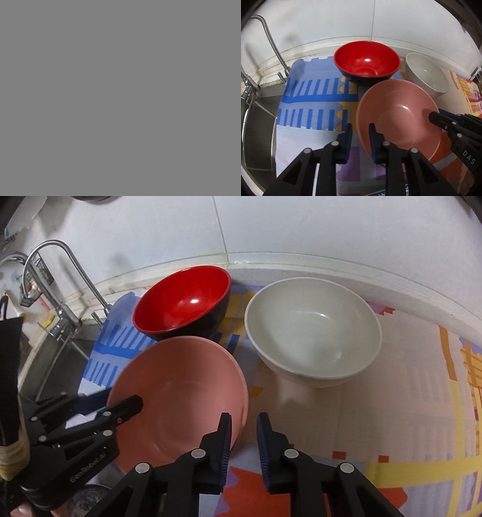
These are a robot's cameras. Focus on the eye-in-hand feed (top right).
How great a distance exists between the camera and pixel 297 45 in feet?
0.627

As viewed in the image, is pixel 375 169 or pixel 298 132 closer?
pixel 375 169

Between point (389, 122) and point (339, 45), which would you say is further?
point (339, 45)

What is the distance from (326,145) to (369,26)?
255 millimetres

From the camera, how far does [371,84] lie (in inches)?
5.61

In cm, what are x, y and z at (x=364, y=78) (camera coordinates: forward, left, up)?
(12.2, -0.5, 3.3)

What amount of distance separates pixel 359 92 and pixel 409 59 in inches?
5.68

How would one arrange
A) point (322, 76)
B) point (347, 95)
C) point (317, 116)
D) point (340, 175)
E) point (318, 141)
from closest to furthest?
point (340, 175) < point (318, 141) < point (317, 116) < point (347, 95) < point (322, 76)

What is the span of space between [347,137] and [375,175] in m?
0.090

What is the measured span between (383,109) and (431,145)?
9.7 cm

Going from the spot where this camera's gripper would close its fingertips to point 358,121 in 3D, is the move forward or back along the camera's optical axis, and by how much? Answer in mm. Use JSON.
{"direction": "back", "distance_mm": 28}

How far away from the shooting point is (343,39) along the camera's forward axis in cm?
20.4

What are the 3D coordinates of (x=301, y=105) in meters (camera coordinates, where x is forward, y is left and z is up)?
(0.165, 0.123, -0.005)

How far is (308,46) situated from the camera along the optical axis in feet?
0.657

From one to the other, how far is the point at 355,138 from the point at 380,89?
3.39 inches

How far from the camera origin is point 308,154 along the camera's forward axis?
5.7cm

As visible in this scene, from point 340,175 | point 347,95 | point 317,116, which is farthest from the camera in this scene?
point 347,95

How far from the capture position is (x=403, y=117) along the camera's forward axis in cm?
14.4

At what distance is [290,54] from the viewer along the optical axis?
0.202m

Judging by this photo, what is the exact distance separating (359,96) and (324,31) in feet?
0.638

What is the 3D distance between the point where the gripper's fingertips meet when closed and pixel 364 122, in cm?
1.6

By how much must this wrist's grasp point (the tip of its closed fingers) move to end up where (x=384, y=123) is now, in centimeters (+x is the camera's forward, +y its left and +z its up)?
(1.1, -3.8, 0.1)

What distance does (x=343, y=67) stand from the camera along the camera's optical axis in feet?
0.542

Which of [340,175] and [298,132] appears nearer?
[340,175]

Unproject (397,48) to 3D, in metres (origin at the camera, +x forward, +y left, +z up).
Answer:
(0.215, -0.105, 0.154)

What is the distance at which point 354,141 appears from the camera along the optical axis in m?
0.137

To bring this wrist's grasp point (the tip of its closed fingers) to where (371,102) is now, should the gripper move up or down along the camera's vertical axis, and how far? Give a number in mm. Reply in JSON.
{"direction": "up", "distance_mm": 35}
